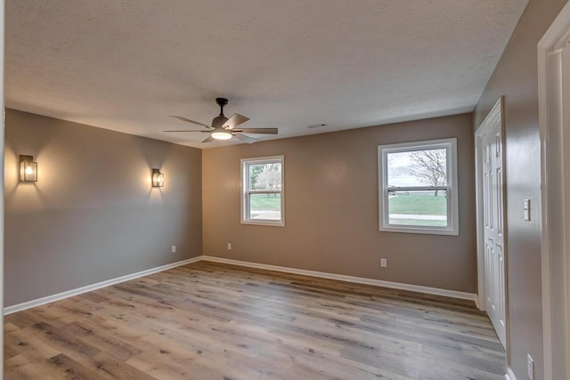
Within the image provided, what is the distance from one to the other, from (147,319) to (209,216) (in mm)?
2986

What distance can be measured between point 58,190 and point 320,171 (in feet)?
12.6

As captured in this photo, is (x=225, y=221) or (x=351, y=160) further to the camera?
(x=225, y=221)

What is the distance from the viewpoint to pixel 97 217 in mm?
4203

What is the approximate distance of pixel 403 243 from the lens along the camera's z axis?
405cm

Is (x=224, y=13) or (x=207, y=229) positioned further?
(x=207, y=229)

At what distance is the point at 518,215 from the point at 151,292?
14.2 feet

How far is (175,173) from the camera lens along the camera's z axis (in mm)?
5473

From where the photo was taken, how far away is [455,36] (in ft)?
6.40

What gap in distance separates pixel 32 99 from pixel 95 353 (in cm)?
276

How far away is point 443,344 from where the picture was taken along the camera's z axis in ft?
8.40

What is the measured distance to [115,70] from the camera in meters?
2.41

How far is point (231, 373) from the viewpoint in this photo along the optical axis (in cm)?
220

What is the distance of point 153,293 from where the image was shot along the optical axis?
13.0 feet

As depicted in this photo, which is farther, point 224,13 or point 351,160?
point 351,160

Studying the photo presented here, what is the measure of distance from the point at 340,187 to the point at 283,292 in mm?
1875

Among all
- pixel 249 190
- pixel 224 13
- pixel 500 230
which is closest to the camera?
pixel 224 13

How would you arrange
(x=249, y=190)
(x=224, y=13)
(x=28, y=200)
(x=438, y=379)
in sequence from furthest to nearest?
(x=249, y=190) → (x=28, y=200) → (x=438, y=379) → (x=224, y=13)

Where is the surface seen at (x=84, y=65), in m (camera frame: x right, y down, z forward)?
(-1.69, -1.05, 2.31)

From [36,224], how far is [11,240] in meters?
0.30

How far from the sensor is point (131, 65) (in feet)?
7.61

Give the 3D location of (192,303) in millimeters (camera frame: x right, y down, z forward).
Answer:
(-1196, 1479, 3557)

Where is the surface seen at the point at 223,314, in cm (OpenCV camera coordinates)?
(-73, 147, 324)
